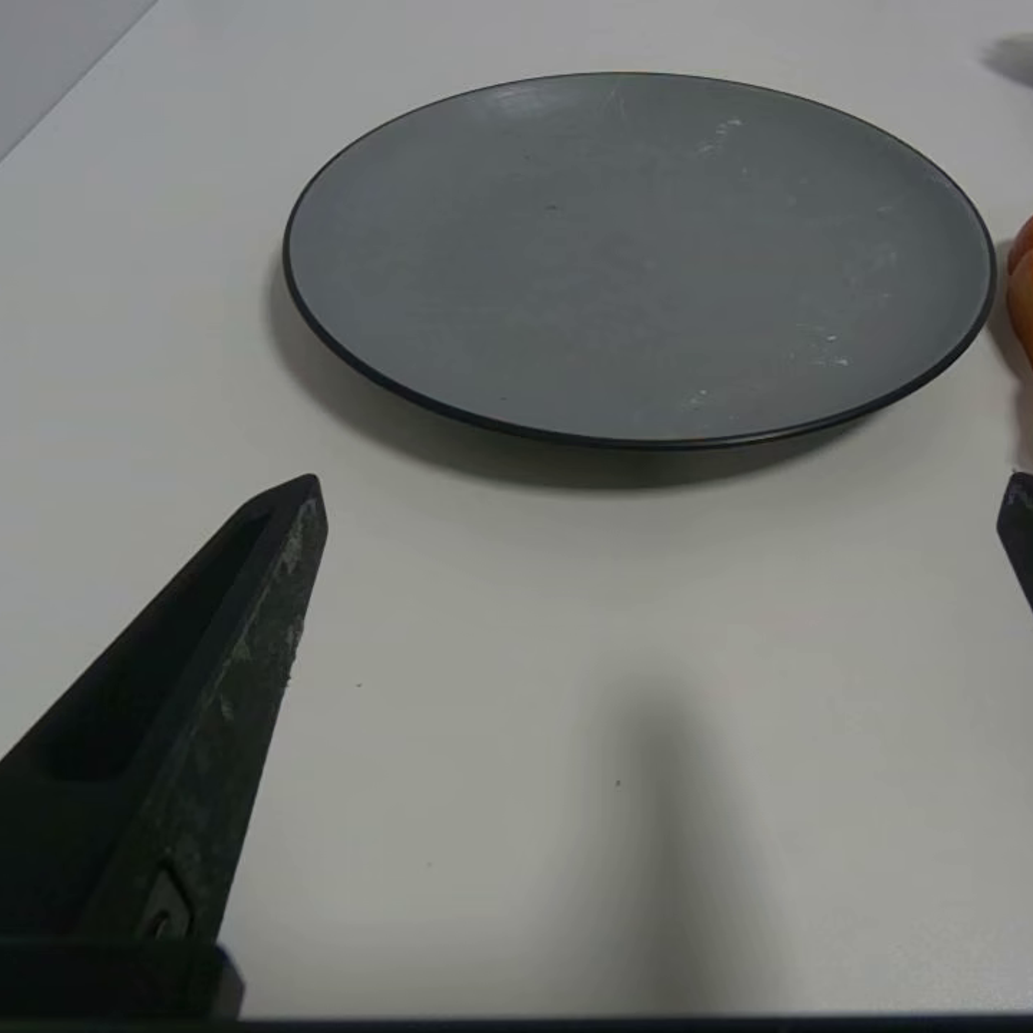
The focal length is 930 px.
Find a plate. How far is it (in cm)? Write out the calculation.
Position in the image: (630, 260)
Endpoints: (284, 261), (994, 261)
Size in the image = 994 − 284 = 710 px
Real size ≈ 21.9 cm
Distance = focal length × real size ÷ size in the image = 930 × 21.9 ÷ 710 = 28.7 cm
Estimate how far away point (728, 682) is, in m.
0.212
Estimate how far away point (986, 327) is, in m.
0.300
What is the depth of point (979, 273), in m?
0.283
